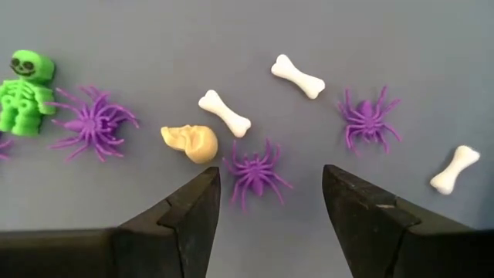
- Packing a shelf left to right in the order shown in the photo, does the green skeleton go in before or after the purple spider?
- before
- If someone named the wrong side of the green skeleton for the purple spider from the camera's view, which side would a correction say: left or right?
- right
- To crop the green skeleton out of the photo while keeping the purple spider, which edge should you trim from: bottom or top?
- top
